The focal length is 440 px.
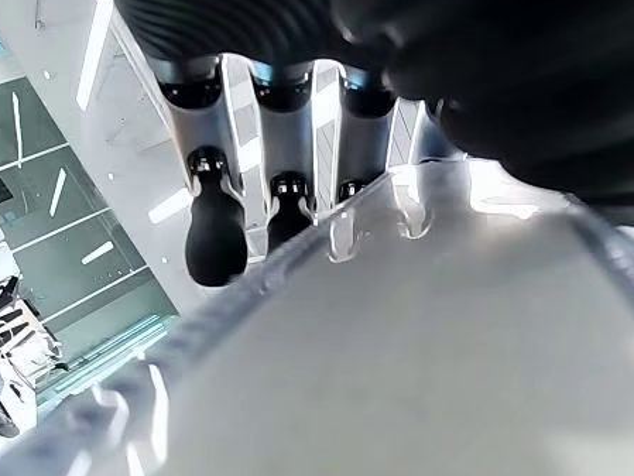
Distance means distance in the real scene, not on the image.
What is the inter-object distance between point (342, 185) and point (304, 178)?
0.96 inches

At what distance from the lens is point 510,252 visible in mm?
89

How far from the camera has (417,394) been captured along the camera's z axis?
0.240ft

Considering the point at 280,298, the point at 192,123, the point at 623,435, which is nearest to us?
the point at 623,435

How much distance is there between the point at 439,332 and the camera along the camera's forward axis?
0.081m

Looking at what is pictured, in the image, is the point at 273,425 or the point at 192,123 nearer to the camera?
the point at 273,425

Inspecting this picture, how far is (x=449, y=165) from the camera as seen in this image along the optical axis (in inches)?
4.28

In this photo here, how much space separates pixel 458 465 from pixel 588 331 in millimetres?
34

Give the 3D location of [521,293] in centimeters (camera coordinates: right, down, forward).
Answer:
(3.9, 1.1, 8.3)

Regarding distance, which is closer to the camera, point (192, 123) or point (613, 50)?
point (613, 50)

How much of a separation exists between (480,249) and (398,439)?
0.142 ft

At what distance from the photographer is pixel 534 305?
8.0cm

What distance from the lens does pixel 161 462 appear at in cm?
7.4

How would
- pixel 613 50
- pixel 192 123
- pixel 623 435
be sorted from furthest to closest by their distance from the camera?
pixel 192 123 > pixel 623 435 > pixel 613 50

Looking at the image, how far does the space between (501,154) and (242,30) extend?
41 mm

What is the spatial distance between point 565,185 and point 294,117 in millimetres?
103

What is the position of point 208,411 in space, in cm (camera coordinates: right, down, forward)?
(-2.0, 3.2, 7.8)

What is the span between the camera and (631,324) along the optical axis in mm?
75

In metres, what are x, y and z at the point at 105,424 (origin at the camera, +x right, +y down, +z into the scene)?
(-0.043, 0.038, 0.086)

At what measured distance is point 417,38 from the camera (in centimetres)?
5.2

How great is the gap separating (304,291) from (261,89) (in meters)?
0.075

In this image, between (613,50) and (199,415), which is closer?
(613,50)

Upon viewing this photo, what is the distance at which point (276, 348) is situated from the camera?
0.274 ft
